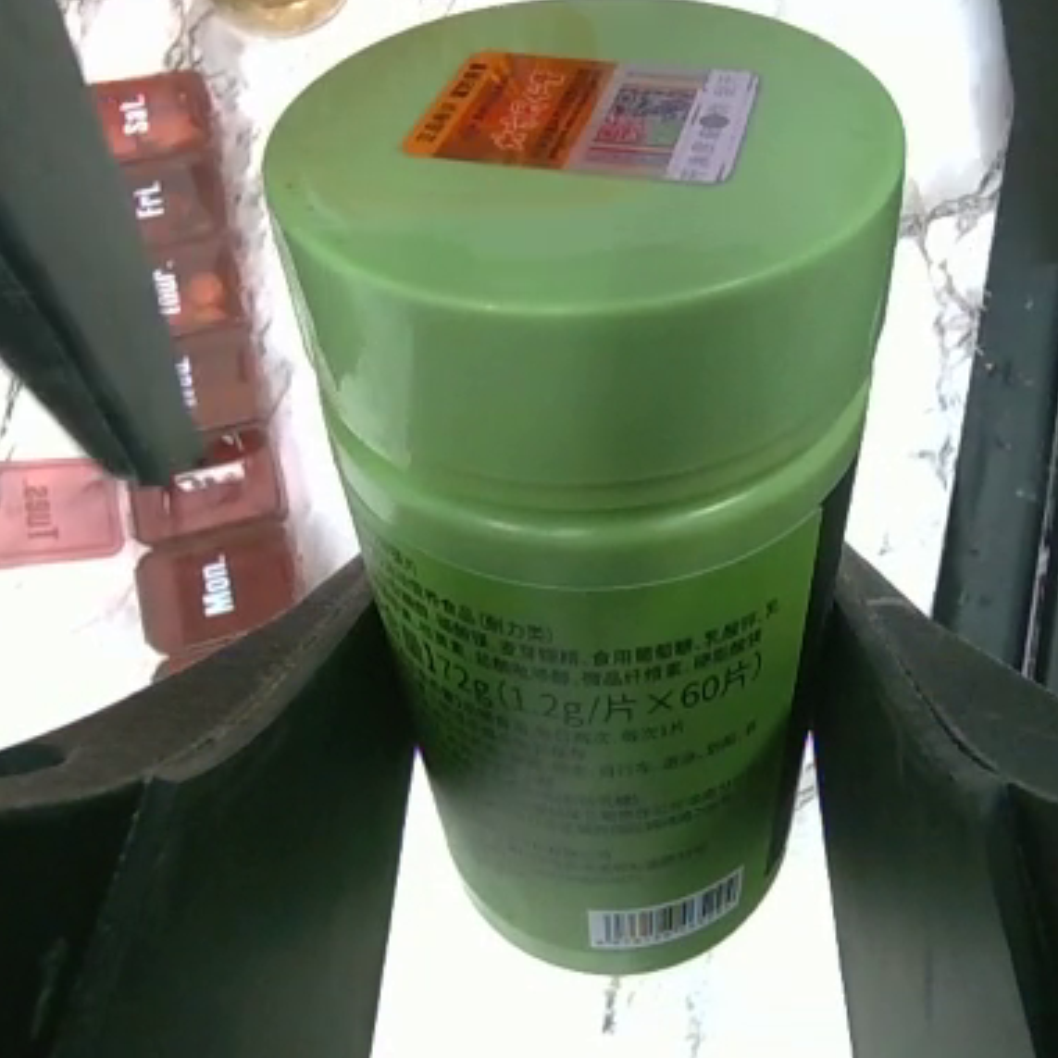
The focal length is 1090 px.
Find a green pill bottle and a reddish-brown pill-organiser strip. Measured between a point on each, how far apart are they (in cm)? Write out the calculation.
Green pill bottle: pixel (587, 231), depth ≈ 7.3 cm
Reddish-brown pill-organiser strip: pixel (12, 512), depth ≈ 27.0 cm
Gap in the image plane ≈ 16.2 cm
Depth gap = 27.0 − 7.3 = 19.7 cm
Straight-line distance = √(gap in the image plane² + depth gap²) = √(16.2² + 19.7²) = 25.5 cm
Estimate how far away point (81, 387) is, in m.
0.08
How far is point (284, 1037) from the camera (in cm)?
9.0
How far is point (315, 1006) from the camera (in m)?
0.10
